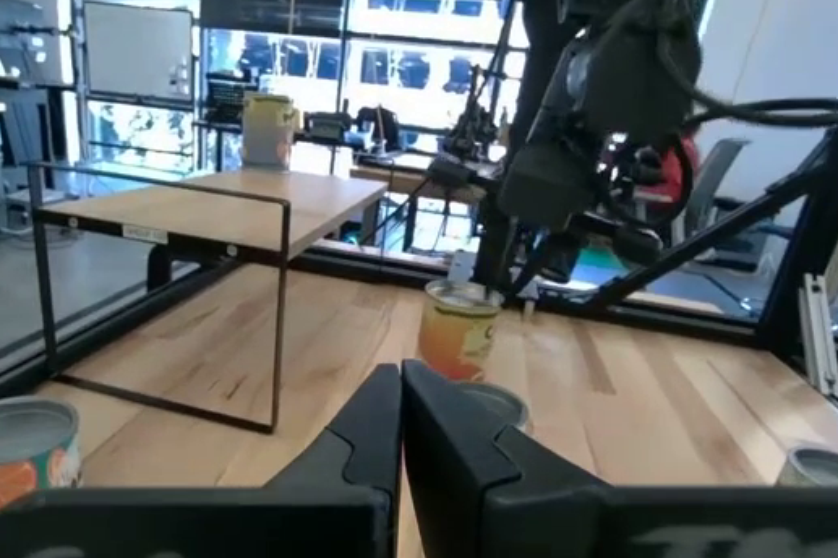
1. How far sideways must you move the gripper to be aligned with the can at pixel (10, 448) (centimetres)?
Looks like 20.3 cm to the left.
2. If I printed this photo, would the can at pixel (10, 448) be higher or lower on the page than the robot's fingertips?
The can at pixel (10, 448) is lower in the photo.
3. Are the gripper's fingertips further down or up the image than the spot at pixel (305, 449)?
The gripper's fingertips are further up in the image.
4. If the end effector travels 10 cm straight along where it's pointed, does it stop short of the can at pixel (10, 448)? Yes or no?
Yes
